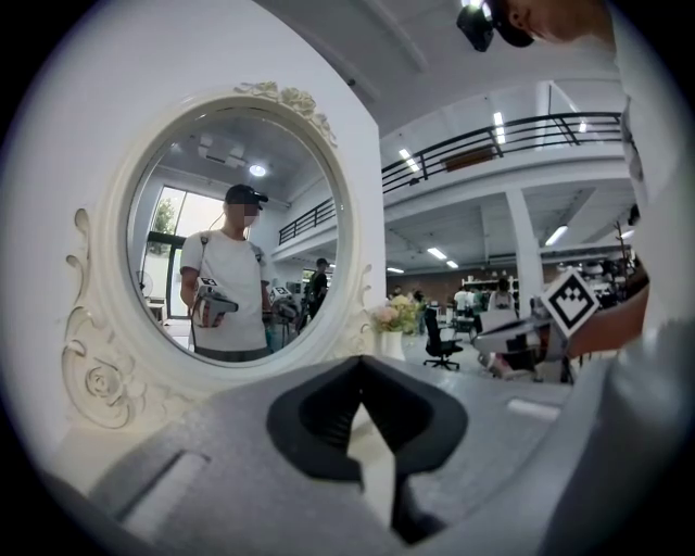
Operator: Compute the depth of pixel (x=325, y=124) in camera coordinates. Measure in meters.
Robot: around 0.36 m
Operator: Say whether pixel (x=411, y=274) is located less than 10 m from the camera that shot this. Return a boolean.
Robot: true
Operator: Which of the two, pixel (x=464, y=171) or pixel (x=371, y=262), is further from the camera?
Robot: pixel (x=464, y=171)
Operator: Where along the depth axis is pixel (x=487, y=153), counting from the camera (meters)?
Robot: around 1.76 m
Operator: Say the depth of pixel (x=445, y=204). Measure in meters.
Robot: around 2.04 m
Operator: How much distance lies between pixel (x=371, y=262) and pixel (x=445, y=204), point to point (meters)?
Robot: around 2.17 m
